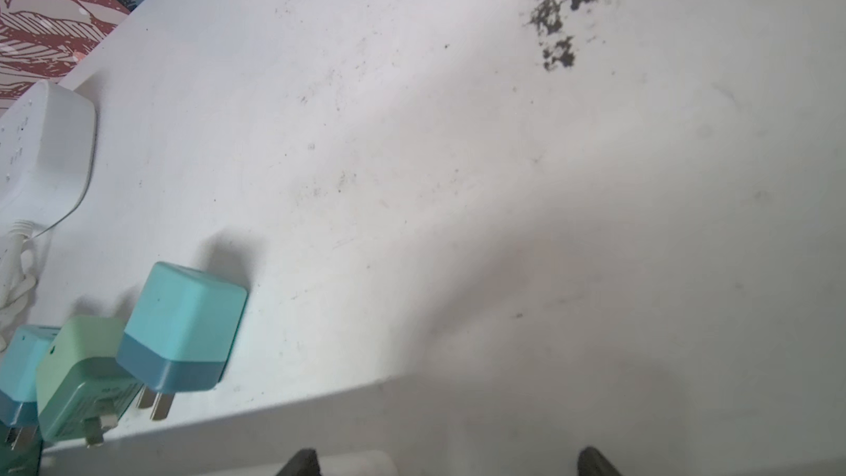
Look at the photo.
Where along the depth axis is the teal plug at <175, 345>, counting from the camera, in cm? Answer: 14 centimetres
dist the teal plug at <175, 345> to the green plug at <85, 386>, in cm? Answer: 7 centimetres
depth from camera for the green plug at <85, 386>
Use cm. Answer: 17 centimetres
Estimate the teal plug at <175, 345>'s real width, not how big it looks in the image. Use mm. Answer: 44 millimetres
